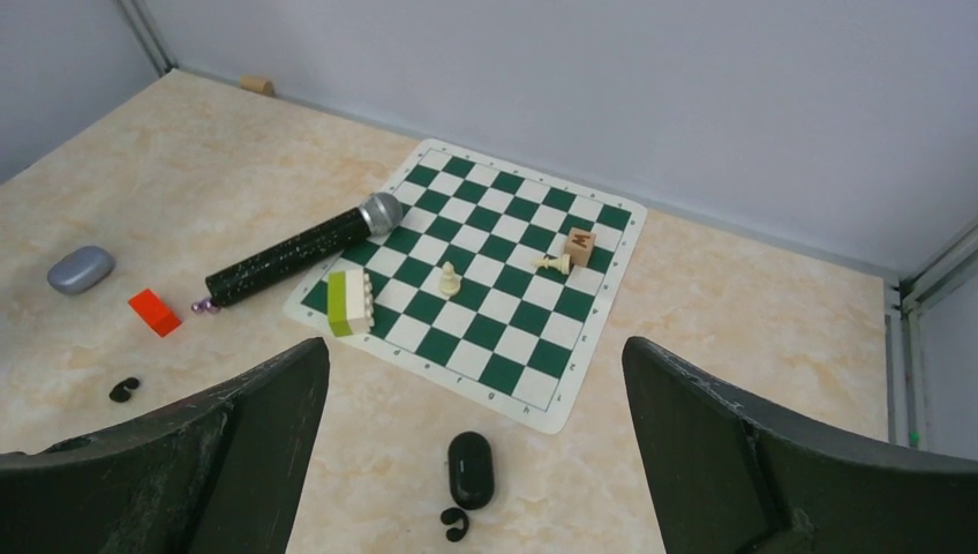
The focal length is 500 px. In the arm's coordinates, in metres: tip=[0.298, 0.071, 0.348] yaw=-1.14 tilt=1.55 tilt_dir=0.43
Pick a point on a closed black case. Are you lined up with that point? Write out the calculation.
Closed black case: pixel (469, 468)
Going straight down, the gripper lands: below the image
Offset right in the image ≈ -0.006 m
Offset up in the image ≈ 0.068 m
Image right, in the arm's axes = (cos(yaw), sin(yaw)) = (cos(-1.14), sin(-1.14)) = (0.418, -0.909)
Image up, in the arm's axes = (-sin(yaw), cos(yaw)) = (0.909, 0.418)
Move = offset right · image right + offset up · image up = -0.006 · (0.418, -0.909) + 0.068 · (0.909, 0.418) = (0.059, 0.034) m
New position = tip + move = (0.298, 0.071) + (0.059, 0.034) = (0.357, 0.105) m
Length of the move = √(0.059² + 0.034²) = 0.068 m
Lined up (within 0.02 m)? 0.068 ≥ 0.02, so no
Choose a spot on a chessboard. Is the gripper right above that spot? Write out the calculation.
Chessboard: pixel (508, 278)
Going straight down, the gripper lands: below the image
Offset right in the image ≈ 0.033 m
Offset up in the image ≈ 0.290 m
Image right, in the arm's axes = (cos(yaw), sin(yaw)) = (cos(-1.14), sin(-1.14)) = (0.418, -0.909)
Image up, in the arm's axes = (-sin(yaw), cos(yaw)) = (0.909, 0.418)
Move = offset right · image right + offset up · image up = 0.033 · (0.418, -0.909) + 0.290 · (0.909, 0.418) = (0.277, 0.091) m
New position = tip + move = (0.298, 0.071) + (0.277, 0.091) = (0.575, 0.162) m
Length of the move = √(0.277² + 0.091²) = 0.292 m
Lined up (within 0.02 m)? 0.292 ≥ 0.02, so no
